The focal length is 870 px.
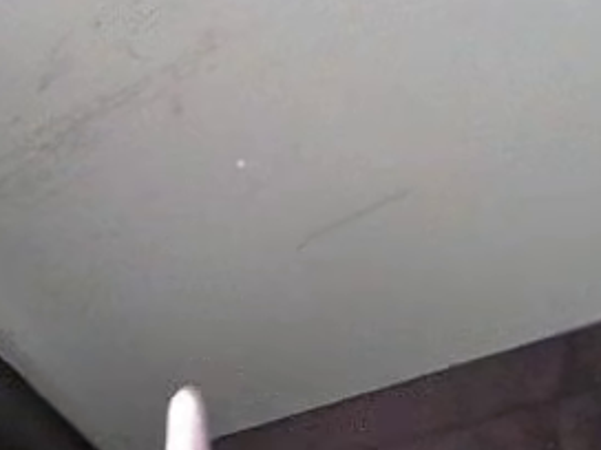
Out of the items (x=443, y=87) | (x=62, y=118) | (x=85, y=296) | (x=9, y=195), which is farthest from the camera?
(x=85, y=296)

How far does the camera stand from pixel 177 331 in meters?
0.885

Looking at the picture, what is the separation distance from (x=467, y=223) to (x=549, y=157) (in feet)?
0.278

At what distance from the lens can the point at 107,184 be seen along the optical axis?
2.601 feet

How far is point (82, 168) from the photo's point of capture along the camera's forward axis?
788 mm

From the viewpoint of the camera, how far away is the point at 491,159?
2.299ft

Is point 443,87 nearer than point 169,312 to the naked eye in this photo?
Yes

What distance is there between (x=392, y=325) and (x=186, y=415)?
661 millimetres

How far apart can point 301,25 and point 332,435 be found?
0.349 m

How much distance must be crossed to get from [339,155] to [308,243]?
9.6cm

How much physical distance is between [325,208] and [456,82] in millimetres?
156

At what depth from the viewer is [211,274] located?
83.0 centimetres

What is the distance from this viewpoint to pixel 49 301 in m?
0.903

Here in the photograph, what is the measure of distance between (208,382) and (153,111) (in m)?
0.323

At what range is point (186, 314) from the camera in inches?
34.17

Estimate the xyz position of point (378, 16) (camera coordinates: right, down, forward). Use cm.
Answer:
(5.4, -14.9, 65.3)

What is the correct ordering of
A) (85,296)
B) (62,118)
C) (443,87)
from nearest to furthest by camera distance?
(443,87) → (62,118) → (85,296)

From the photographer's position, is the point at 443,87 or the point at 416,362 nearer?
the point at 443,87

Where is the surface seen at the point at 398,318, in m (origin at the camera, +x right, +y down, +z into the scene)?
(0.087, 0.087, 0.813)

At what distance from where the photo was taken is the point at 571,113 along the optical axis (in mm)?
668

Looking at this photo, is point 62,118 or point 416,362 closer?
point 62,118

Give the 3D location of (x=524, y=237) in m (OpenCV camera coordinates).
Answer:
(0.177, 0.011, 0.736)

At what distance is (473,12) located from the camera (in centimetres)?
63.8
